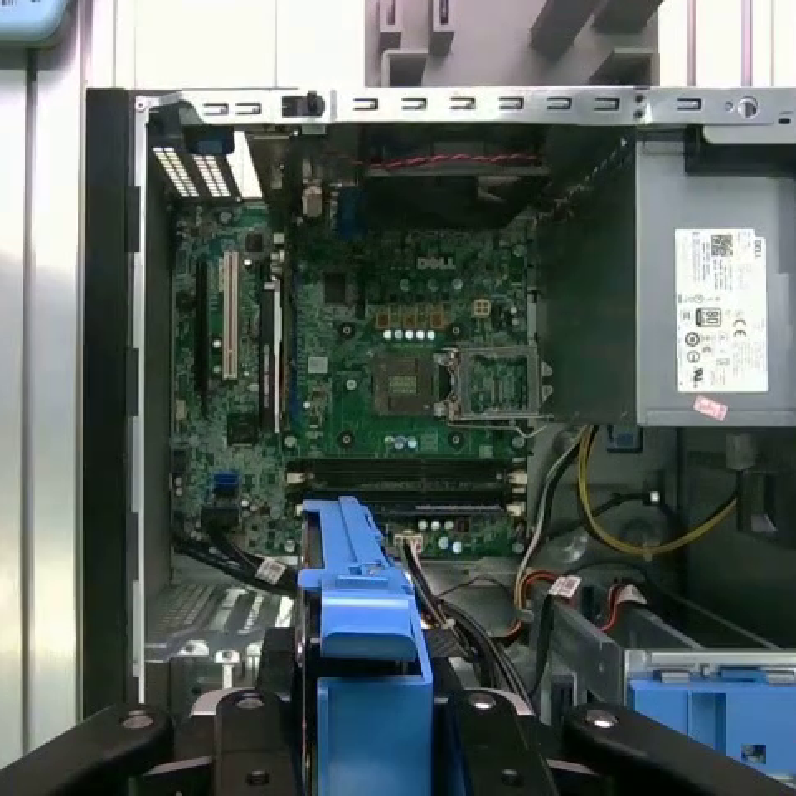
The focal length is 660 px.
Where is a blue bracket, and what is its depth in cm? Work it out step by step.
Position in the image: (375, 717)
Endpoints: (320, 652), (423, 643)
Apparent size = sqrt((423 - 320)^2 + (652 - 643)^2) = 103 px
True size ≈ 1.9 cm
Distance = focal length * true size / apparent size = 660 * 1.9 / 103 = 12.2 cm
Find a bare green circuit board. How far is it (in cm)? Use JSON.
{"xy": [387, 299], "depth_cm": 45.4}
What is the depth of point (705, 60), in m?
0.468
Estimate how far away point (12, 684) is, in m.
0.476
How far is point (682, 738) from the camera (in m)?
0.103
